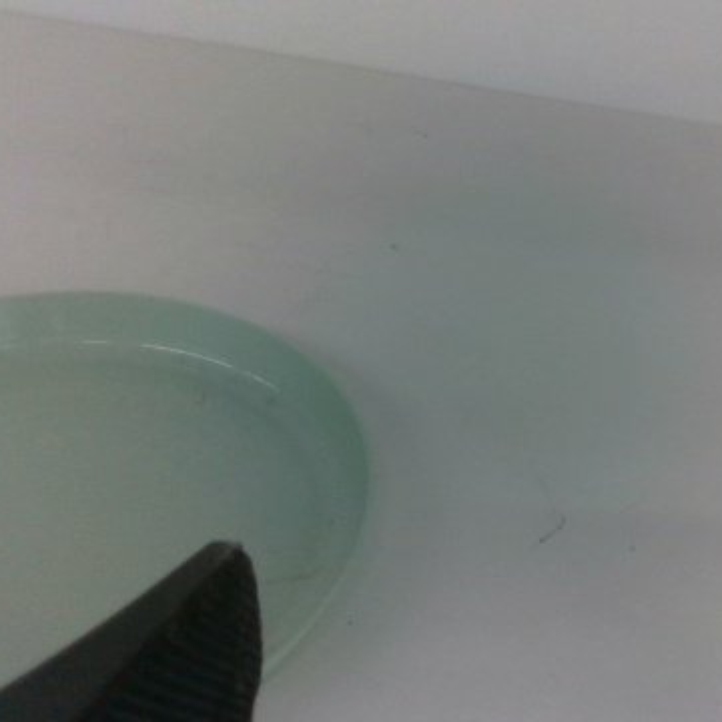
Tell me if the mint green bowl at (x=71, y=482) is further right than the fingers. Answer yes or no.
No

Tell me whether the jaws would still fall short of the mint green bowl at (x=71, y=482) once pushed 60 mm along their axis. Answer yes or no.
Yes

